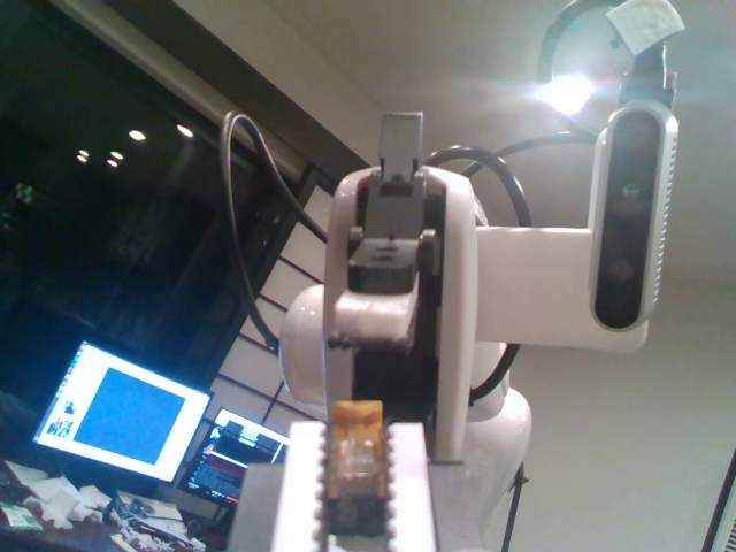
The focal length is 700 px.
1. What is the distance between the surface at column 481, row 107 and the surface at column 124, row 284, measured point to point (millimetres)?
1433 millimetres.
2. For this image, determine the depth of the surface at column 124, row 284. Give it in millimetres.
2551 millimetres.
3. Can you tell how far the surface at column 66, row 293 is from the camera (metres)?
2.431 metres.
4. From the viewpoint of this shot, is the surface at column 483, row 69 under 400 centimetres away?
Yes.
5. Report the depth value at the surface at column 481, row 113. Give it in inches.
100.1 inches.
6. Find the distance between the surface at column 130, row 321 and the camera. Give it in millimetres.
2567 millimetres.
